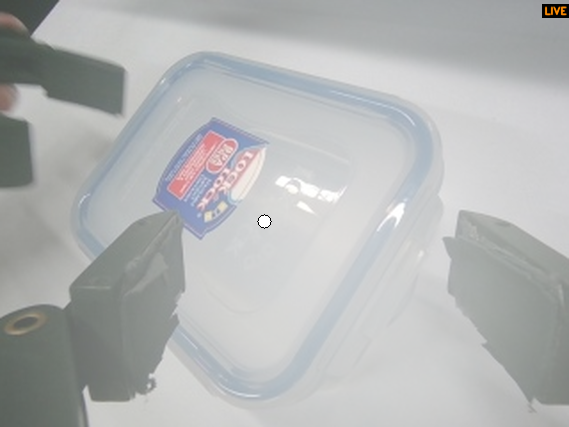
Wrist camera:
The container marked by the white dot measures 9 cm across.
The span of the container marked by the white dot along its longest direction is 13 cm.
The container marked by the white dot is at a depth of 11 cm.
